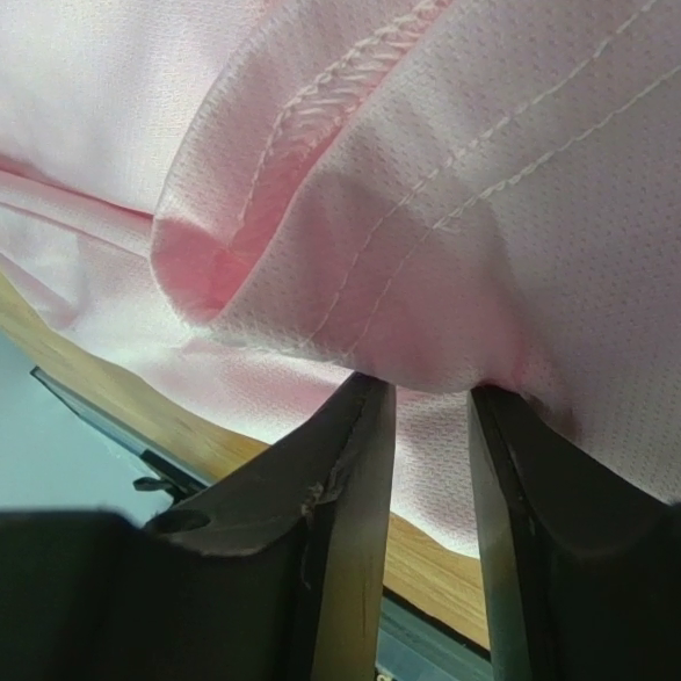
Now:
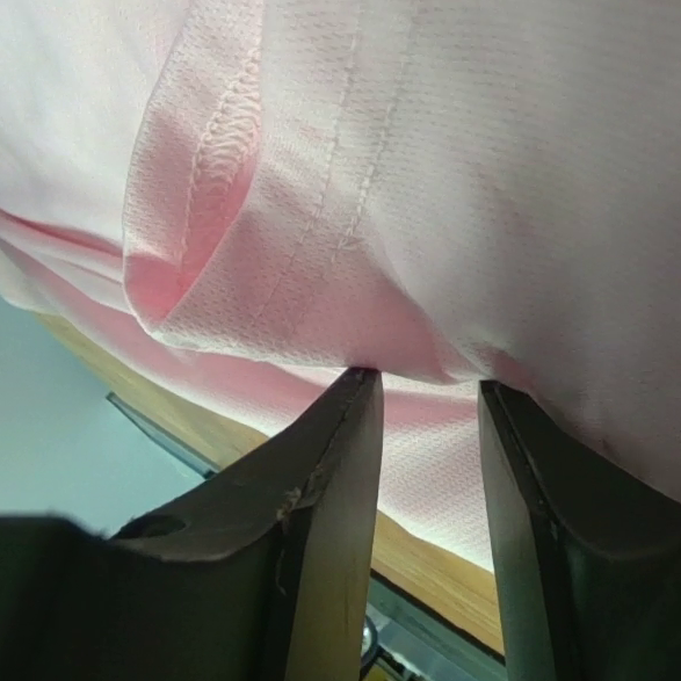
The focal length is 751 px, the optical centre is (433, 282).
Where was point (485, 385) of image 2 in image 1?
moved
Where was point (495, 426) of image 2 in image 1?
on the gripper
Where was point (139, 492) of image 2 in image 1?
[68, 476]
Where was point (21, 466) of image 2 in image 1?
out of view
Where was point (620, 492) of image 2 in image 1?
on the gripper
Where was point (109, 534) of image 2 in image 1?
on the gripper
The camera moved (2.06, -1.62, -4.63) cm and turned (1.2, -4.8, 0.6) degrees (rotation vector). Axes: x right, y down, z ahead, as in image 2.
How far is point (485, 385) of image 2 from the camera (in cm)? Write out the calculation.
Match in image 1: it moved, so can't triangulate
Depth by eye: about 12.7 cm
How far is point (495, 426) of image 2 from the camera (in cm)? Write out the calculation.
Match in image 1: it moves with the camera, so can't triangulate
Depth by eye: about 11.2 cm
